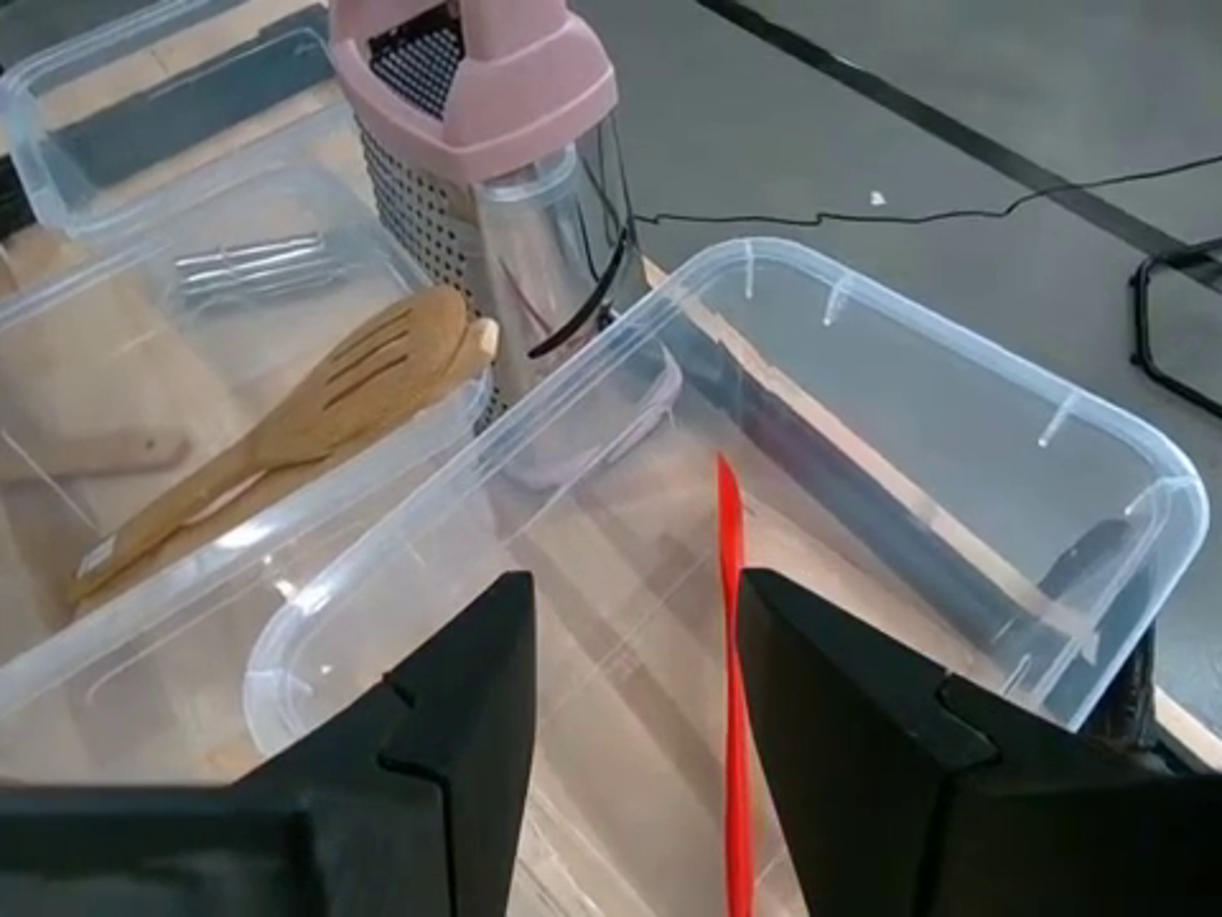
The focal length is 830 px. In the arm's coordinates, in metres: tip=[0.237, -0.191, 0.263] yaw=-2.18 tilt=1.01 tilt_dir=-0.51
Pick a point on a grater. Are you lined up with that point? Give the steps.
Grater: at (479, 85)
Spot straight below the gripper: (697, 911)
Offset right in the picture ≈ -0.049 m
Offset up in the picture ≈ 0.210 m
Picture right, in the arm's axes = (cos(yaw), sin(yaw)) = (cos(-2.18), sin(-2.18)) = (-0.572, -0.820)
Picture up, in the arm's axes = (-sin(yaw), cos(yaw)) = (0.820, -0.572)
Move = offset right × picture right + offset up × picture up = -0.049 × (-0.572, -0.820) + 0.210 × (0.820, -0.572) = (0.200, -0.080) m
Goal = tip + move = (0.237, -0.191) + (0.200, -0.080) = (0.437, -0.271) m
Distance to move = √(0.200² + (-0.080)²) = 0.215 m
Lined up (within 0.02 m)? 0.215 ≥ 0.02, so no
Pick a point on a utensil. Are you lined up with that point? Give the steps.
Utensil: at (365, 385)
Spot straight below the gripper: (697, 911)
Offset right in the picture ≈ -0.107 m
Offset up in the picture ≈ 0.156 m
Picture right, in the arm's axes = (cos(yaw), sin(yaw)) = (cos(-2.18), sin(-2.18)) = (-0.572, -0.820)
Picture up, in the arm's axes = (-sin(yaw), cos(yaw)) = (0.820, -0.572)
Move = offset right × picture right + offset up × picture up = -0.107 × (-0.572, -0.820) + 0.156 × (0.820, -0.572) = (0.189, -0.001) m
Goal = tip + move = (0.237, -0.191) + (0.189, -0.001) = (0.426, -0.192) m
Distance to move = √(0.189² + (-0.001)²) = 0.189 m
Lined up (within 0.02 m)? 0.189 ≥ 0.02, so no
